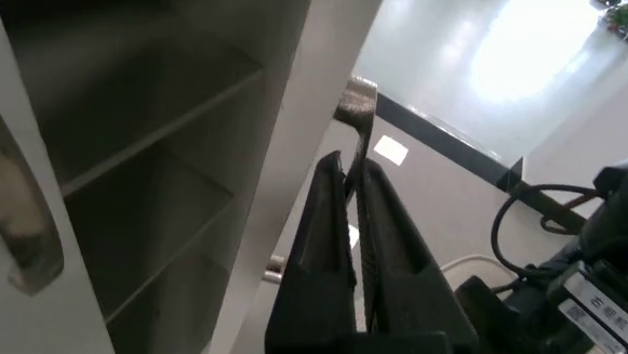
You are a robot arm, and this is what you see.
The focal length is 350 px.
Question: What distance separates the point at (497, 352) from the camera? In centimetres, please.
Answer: I'd say 24.0 centimetres.

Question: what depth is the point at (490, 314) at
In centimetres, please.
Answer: Depth: 24.9 centimetres.

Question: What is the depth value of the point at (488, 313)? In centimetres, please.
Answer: Around 25.0 centimetres.

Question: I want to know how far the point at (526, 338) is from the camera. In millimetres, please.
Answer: That's 232 millimetres.

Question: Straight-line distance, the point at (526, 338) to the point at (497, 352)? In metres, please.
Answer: 0.022 metres

